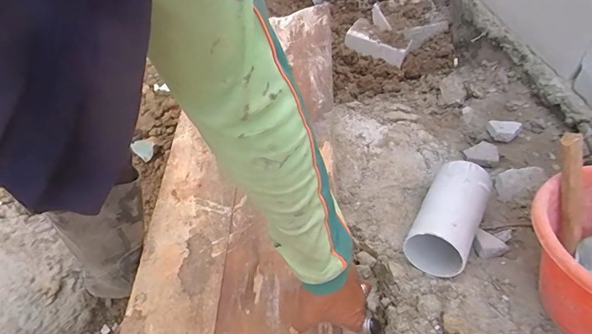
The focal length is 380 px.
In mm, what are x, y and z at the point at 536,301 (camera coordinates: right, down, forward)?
(356, 198, 561)

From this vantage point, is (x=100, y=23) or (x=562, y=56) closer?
(x=100, y=23)

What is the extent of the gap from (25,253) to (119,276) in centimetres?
32.1

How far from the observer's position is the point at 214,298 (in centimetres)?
62.7

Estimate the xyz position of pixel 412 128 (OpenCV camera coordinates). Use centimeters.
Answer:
(24.9, -8.3, 80.7)

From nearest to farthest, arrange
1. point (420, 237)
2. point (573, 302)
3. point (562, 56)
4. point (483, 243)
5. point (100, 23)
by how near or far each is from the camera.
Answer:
point (100, 23) < point (573, 302) < point (420, 237) < point (483, 243) < point (562, 56)

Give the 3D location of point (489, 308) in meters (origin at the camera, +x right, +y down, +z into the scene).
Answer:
(0.285, 0.208, 0.559)

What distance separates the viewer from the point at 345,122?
2.701ft

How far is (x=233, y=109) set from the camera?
0.941 feet

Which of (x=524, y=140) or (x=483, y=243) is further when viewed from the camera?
(x=524, y=140)

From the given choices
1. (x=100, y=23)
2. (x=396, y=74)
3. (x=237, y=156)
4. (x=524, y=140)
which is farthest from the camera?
(x=396, y=74)

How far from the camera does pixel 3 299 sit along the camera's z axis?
796mm

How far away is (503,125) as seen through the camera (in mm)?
795

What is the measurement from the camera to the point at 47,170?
0.199 m

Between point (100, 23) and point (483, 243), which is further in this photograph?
point (483, 243)

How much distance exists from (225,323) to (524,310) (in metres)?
0.446

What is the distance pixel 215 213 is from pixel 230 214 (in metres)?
0.032

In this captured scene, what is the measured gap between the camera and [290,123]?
0.311 m

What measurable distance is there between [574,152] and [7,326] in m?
1.028

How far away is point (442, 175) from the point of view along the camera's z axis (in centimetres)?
65.5

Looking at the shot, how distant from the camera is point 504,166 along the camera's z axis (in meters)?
0.763

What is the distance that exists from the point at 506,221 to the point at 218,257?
0.513 metres

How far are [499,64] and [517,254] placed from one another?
0.592 metres
